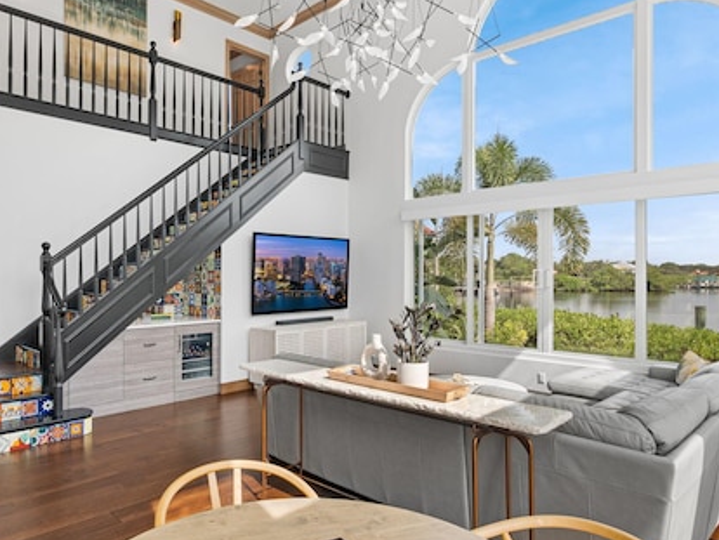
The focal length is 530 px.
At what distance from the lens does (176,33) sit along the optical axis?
7500 mm

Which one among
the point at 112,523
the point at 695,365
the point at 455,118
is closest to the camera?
the point at 112,523

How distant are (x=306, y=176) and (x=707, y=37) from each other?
4.51 meters

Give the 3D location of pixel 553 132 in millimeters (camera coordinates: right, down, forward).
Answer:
(2150, -1553, 6243)

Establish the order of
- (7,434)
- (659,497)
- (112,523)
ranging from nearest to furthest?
(659,497)
(112,523)
(7,434)

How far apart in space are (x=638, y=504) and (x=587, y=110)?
478 centimetres

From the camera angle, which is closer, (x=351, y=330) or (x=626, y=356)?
(x=626, y=356)

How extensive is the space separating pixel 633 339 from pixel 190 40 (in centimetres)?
704

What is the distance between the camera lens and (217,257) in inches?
247

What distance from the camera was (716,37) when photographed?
5.25 m

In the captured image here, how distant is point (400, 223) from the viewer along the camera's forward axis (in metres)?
7.34

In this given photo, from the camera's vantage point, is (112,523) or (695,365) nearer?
(112,523)

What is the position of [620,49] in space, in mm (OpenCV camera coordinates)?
(2677, -2295, 5818)

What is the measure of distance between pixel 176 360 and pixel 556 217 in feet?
14.8

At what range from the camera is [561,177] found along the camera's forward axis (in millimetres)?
6089

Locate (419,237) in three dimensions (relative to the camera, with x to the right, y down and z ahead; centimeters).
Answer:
(77, -45, 727)

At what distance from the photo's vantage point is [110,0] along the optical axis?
6761mm

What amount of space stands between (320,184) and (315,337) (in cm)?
223

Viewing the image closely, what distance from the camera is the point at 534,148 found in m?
6.35

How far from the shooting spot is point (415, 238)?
7.31m

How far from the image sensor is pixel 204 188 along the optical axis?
7017 millimetres

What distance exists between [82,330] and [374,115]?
16.2 feet
